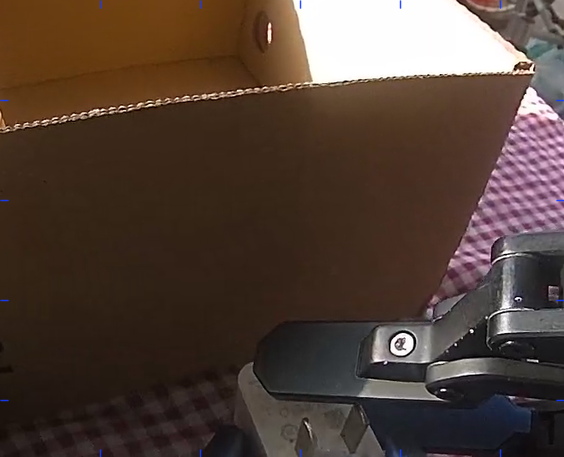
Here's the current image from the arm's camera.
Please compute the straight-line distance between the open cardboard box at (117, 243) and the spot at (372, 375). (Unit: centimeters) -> approx. 6.5 centimetres
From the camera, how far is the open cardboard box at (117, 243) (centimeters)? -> approx. 14.0 centimetres
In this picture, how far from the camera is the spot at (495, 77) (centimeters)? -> approx. 15.0 centimetres
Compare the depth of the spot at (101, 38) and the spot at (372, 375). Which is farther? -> the spot at (101, 38)
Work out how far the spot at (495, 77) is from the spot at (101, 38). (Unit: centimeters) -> approx. 22.3 centimetres
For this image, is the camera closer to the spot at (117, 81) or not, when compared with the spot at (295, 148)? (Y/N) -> N
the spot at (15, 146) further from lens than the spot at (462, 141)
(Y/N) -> N
